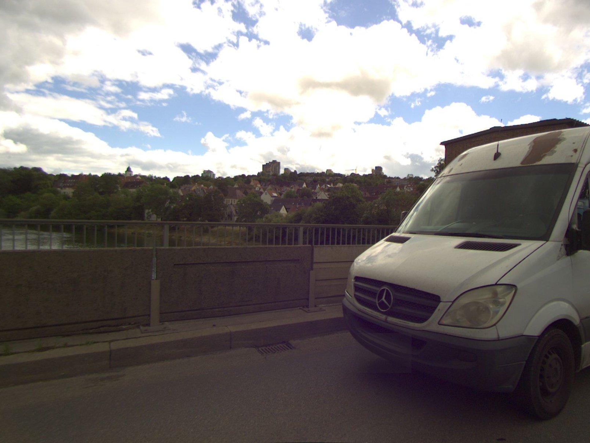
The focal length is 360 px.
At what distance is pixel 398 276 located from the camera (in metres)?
4.00

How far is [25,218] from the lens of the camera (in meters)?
5.02

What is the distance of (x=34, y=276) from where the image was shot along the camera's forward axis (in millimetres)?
3766

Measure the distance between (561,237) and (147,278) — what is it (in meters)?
4.25

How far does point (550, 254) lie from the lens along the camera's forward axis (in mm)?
2976

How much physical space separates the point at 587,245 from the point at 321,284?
10.6 feet

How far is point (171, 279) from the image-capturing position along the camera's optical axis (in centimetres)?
436

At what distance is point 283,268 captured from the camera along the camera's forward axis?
5.07m

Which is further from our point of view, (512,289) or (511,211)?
(511,211)

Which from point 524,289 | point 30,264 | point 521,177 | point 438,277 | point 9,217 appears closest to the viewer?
point 524,289

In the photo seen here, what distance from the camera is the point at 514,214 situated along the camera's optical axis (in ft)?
16.3

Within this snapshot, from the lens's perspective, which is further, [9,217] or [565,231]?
[9,217]

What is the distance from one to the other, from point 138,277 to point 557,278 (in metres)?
4.15

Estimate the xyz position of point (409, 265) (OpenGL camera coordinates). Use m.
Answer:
(1.23, -0.46, -3.83)

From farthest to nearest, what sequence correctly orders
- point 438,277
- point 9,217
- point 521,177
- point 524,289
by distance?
point 9,217
point 521,177
point 438,277
point 524,289

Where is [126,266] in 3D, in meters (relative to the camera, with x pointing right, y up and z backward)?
(-1.87, -0.48, -4.16)

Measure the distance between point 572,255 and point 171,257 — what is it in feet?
13.3

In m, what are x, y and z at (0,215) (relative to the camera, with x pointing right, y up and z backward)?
(-3.87, 0.07, -4.99)

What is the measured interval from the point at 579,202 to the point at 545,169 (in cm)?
59

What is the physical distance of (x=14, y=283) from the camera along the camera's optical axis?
3.72 metres

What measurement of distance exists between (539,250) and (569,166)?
1.27 metres

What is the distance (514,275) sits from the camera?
2.96 m

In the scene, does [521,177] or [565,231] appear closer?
[565,231]
